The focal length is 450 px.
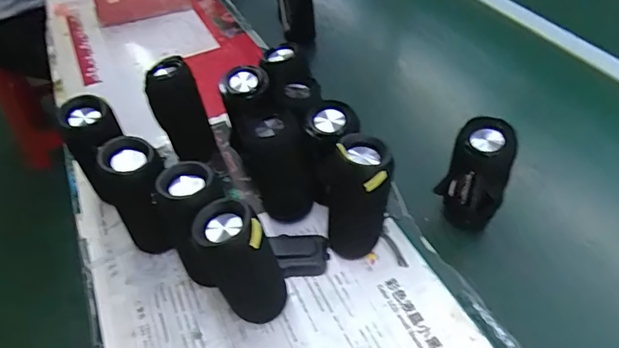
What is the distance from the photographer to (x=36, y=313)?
153.9 centimetres

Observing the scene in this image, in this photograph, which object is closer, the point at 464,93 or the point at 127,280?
the point at 127,280

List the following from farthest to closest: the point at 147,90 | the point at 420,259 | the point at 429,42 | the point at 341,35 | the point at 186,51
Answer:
the point at 429,42, the point at 341,35, the point at 186,51, the point at 147,90, the point at 420,259

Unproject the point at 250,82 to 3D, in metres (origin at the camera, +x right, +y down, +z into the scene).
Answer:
(-0.074, -0.115, 0.568)

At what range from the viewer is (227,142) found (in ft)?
2.314

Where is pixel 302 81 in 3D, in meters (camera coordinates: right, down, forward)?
(-0.009, -0.118, 0.575)

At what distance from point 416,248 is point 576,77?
0.805m

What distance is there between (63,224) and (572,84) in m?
1.609

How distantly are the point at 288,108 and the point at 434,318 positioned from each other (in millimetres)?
291

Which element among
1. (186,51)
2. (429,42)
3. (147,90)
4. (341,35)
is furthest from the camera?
(429,42)

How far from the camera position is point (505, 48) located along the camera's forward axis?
3.840 ft

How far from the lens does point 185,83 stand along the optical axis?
614 millimetres

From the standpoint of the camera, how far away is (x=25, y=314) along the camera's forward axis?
1.531m

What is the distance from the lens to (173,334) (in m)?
0.501

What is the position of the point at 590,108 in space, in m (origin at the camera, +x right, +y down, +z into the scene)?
(0.655, -0.153, 1.051)

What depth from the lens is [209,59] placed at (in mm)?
923

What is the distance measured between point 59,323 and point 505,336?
152.6 centimetres

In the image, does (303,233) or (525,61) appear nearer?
(303,233)

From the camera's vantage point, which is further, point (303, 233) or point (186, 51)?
point (186, 51)

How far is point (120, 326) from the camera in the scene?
0.511 metres

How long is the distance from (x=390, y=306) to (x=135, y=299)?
0.977ft

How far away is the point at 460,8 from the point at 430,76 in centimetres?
24.9

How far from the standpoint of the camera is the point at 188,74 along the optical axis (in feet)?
1.977
